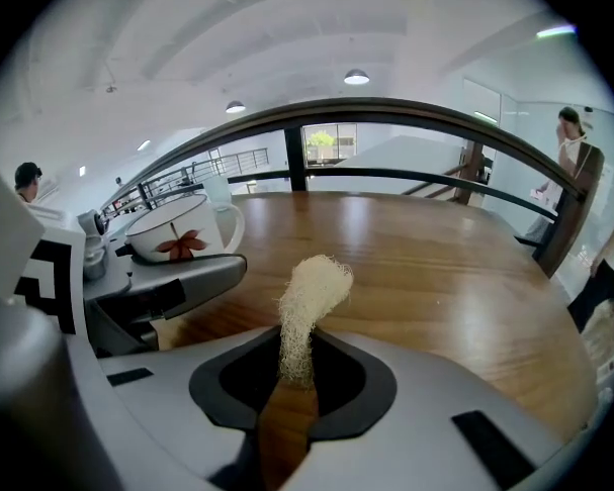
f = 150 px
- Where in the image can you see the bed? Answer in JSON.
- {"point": null}
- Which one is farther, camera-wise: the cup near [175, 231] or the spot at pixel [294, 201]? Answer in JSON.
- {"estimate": "spot at pixel [294, 201]"}
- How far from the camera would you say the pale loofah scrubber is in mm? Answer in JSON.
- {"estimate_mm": 98}
